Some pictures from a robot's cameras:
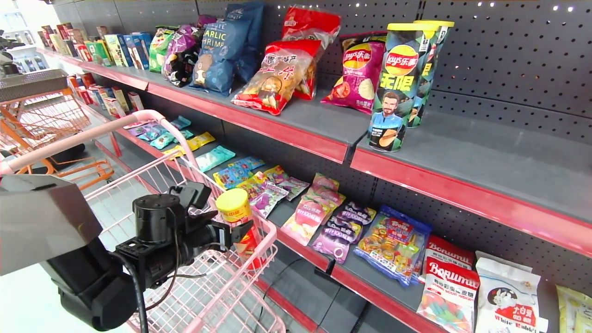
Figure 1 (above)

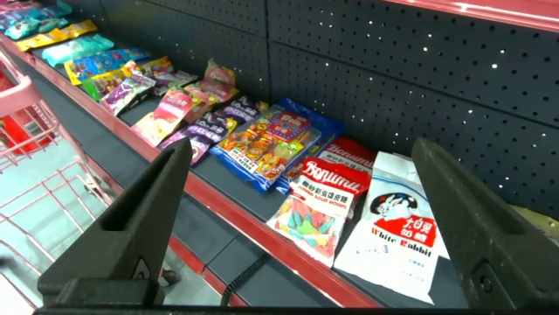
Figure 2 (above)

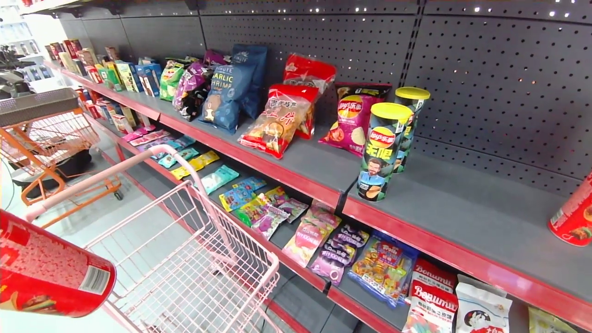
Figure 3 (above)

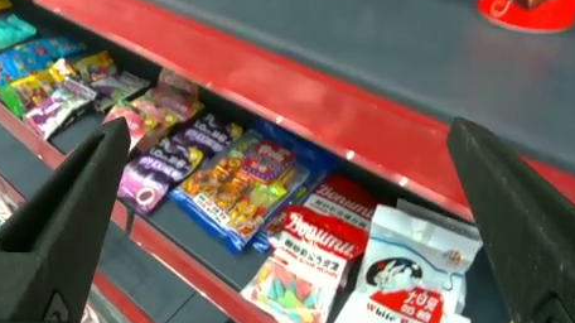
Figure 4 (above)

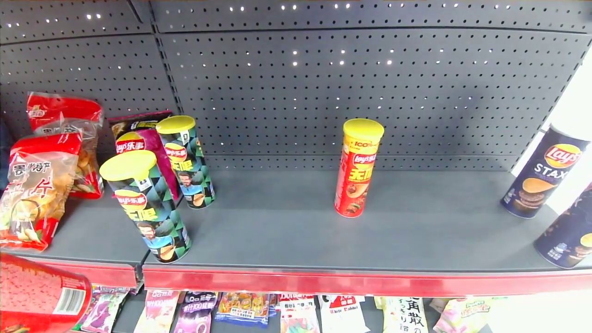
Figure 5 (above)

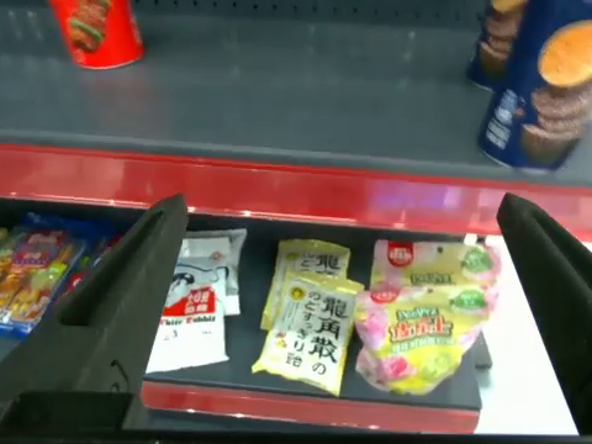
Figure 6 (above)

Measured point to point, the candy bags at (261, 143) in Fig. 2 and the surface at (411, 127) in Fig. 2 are 11.5 in apart.
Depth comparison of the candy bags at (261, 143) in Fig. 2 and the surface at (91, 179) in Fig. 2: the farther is the surface at (91, 179) in Fig. 2.
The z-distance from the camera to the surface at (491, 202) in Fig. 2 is 3.4 in.
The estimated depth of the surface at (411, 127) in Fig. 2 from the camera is 21.3 in.
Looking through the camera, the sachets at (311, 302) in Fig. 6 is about 25.6 in away.
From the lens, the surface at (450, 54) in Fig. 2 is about 17.1 in away.
